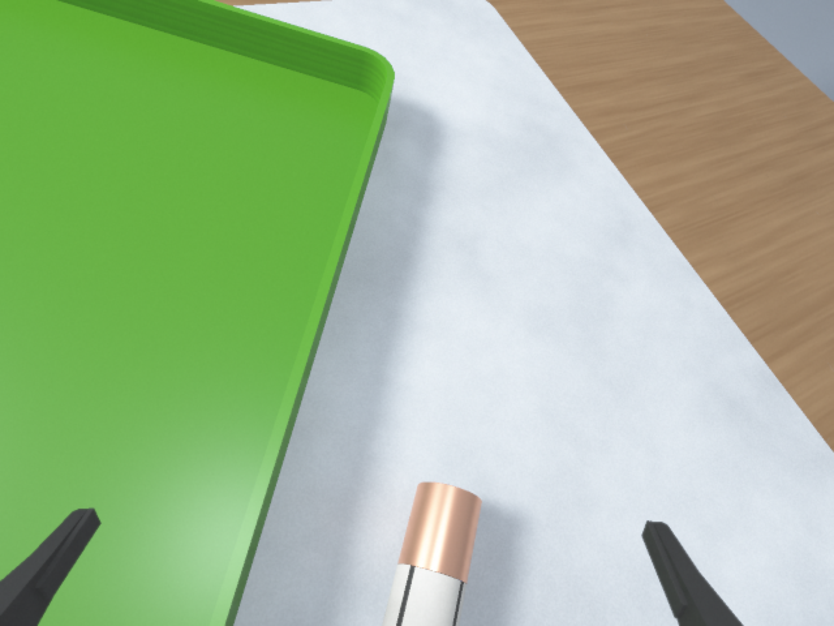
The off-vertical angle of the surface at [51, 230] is 90°.
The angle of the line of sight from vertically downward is 31°.
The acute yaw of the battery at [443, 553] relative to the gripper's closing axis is 76°.
